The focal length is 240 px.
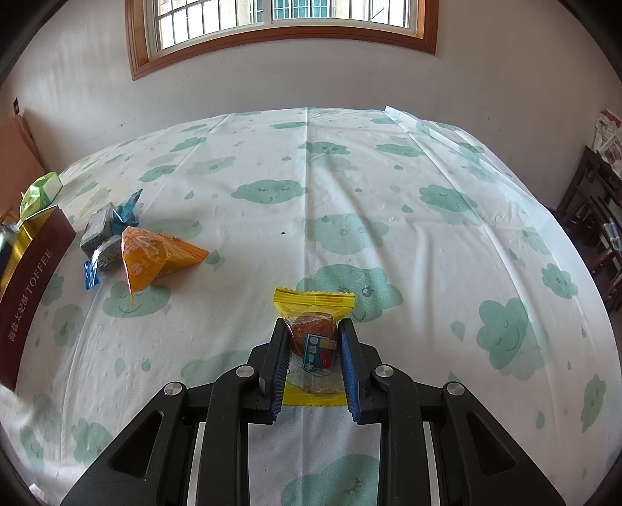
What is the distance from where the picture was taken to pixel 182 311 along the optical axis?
13.7 centimetres

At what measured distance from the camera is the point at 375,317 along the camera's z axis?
0.442 feet

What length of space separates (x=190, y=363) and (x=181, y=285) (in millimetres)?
59

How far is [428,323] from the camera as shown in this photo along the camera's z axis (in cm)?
13.1

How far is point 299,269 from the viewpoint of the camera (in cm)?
15.9

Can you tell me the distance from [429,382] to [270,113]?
0.519 m

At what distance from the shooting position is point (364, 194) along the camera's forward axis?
21.7cm

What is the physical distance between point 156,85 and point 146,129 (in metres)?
0.284

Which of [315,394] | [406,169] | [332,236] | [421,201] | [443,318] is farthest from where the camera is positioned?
[406,169]

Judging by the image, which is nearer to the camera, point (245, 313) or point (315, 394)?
point (315, 394)

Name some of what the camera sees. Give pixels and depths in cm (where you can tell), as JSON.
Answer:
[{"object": "tin", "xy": [27, 288]}, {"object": "cloud-print tablecloth", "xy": [389, 194], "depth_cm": 21.7}, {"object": "small yellow-wrapped cake", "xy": [314, 343], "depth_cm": 10.6}, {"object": "orange packet", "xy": [156, 257], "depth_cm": 13.6}]

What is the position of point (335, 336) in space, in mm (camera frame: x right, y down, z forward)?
(11, 34, 110)

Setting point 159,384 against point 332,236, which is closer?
point 159,384

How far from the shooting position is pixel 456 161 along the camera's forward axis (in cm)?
28.7

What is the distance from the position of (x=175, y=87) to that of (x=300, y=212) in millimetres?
1273

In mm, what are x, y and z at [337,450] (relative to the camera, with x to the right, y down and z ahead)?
(12, 88, 88)

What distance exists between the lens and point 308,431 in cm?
9.5

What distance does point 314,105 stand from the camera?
95.0 centimetres
